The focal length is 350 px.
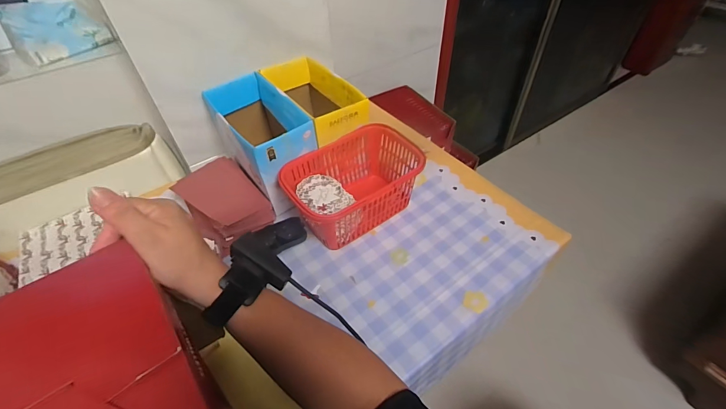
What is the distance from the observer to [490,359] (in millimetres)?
1123

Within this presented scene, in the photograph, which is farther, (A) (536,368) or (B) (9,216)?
(A) (536,368)

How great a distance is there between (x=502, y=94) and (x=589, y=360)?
4.107 feet

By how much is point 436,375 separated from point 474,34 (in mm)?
1481

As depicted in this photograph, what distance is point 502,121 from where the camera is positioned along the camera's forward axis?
1.847 metres

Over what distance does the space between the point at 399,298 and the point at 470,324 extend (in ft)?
0.353

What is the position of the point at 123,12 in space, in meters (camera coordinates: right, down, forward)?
(-0.361, -0.289, 0.526)

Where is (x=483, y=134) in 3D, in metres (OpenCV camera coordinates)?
(0.641, -0.369, 1.842)

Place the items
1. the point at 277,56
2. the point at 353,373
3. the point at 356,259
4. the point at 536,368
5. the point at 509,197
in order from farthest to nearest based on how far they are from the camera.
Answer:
the point at 536,368 → the point at 277,56 → the point at 509,197 → the point at 356,259 → the point at 353,373

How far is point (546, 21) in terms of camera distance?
4.874ft

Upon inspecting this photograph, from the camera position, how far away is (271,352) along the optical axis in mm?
312

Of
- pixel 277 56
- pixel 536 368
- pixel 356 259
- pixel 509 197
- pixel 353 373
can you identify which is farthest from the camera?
pixel 536 368

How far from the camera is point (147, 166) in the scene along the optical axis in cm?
67.0

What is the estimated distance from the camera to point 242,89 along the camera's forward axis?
685 millimetres

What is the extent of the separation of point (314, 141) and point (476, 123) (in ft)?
4.408

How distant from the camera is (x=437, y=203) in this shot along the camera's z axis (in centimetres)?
64.9

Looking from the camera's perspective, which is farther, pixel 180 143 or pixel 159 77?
pixel 180 143

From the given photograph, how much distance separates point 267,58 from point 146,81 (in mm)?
229

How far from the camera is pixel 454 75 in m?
1.709

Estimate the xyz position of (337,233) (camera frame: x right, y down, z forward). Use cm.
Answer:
(-4.0, 4.6, 55.3)

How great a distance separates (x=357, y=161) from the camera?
67.3 centimetres

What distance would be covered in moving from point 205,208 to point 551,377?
3.441 feet
